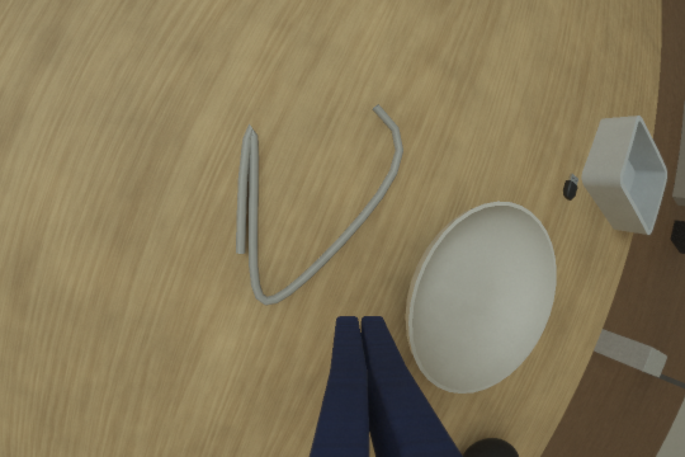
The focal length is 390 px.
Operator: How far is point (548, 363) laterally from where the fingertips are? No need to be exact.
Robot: right 24 centimeters
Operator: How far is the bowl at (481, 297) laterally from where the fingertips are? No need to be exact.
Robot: right 13 centimeters
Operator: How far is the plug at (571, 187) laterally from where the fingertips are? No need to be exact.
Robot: right 24 centimeters
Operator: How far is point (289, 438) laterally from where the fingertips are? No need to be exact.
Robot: left 4 centimeters
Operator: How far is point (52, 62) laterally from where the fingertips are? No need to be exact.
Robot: left 20 centimeters
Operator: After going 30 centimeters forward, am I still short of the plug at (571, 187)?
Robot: no
